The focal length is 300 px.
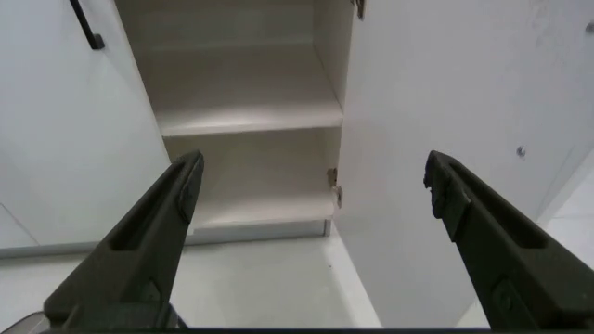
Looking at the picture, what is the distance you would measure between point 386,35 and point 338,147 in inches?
12.13

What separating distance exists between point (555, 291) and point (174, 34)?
0.989 m

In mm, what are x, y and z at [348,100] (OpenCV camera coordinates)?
(102, -122, 553)

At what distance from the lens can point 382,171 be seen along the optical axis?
0.467m

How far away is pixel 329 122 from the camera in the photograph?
60.3 centimetres

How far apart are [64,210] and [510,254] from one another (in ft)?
2.734

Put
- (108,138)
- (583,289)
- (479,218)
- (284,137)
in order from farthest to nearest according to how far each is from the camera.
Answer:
(284,137), (108,138), (479,218), (583,289)

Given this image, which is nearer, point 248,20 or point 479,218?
point 479,218

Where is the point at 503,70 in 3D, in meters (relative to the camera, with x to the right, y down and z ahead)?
(0.171, -0.079, 0.242)

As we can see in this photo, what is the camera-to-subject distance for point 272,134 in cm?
95.5

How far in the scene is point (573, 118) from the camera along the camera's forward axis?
0.201 metres

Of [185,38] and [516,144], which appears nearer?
[516,144]

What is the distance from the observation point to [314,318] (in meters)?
0.689

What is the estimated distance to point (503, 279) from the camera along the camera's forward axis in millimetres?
77

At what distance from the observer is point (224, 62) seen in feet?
2.666

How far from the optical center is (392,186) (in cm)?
44.5

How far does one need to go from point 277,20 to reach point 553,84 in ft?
2.604

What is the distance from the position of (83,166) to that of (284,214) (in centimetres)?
44.7

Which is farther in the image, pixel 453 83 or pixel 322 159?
pixel 322 159

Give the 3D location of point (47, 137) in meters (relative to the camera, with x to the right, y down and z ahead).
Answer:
(-0.456, -0.055, 0.561)

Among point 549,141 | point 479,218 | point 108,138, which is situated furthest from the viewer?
point 108,138

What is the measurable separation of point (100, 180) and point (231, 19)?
55.2 cm

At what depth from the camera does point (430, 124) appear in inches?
13.25
